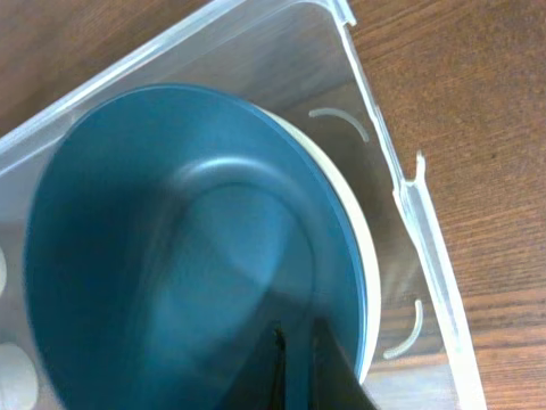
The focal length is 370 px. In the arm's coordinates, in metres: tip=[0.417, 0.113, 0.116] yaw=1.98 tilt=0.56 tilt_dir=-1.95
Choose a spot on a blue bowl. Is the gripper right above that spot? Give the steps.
Blue bowl: at (151, 257)
Where the gripper would land: (375, 257)
Error right in the image ≈ -0.108 m
Error up in the image ≈ 0.000 m
Image right, in the arm's axes = (cos(yaw), sin(yaw)) = (cos(1.98), sin(1.98)) = (-0.398, 0.917)
Image up, in the arm's axes = (-sin(yaw), cos(yaw)) = (-0.917, -0.398)
Move = error right × image right + error up × image up = -0.108 × (-0.398, 0.917) + 0.000 × (-0.917, -0.398) = (0.043, -0.099) m
Goal = tip + move = (0.417, 0.113) + (0.043, -0.099) = (0.460, 0.014) m
Distance to move = √(0.043² + (-0.099)²) = 0.108 m
Lined up (within 0.02 m)? 0.108 ≥ 0.02, so no
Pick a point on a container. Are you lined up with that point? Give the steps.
Container: at (265, 50)
Where the gripper would land: (375, 257)
Error right in the image ≈ -0.069 m
Error up in the image ≈ 0.123 m
Image right, in the arm's axes = (cos(yaw), sin(yaw)) = (cos(1.98), sin(1.98)) = (-0.398, 0.917)
Image up, in the arm's axes = (-sin(yaw), cos(yaw)) = (-0.917, -0.398)
Move = error right × image right + error up × image up = -0.069 × (-0.398, 0.917) + 0.123 × (-0.917, -0.398) = (-0.085, -0.112) m
Goal = tip + move = (0.417, 0.113) + (-0.085, -0.112) = (0.332, 0.001) m
Distance to move = √((-0.085)² + (-0.112)²) = 0.141 m
Lined up (within 0.02 m)? 0.141 ≥ 0.02, so no
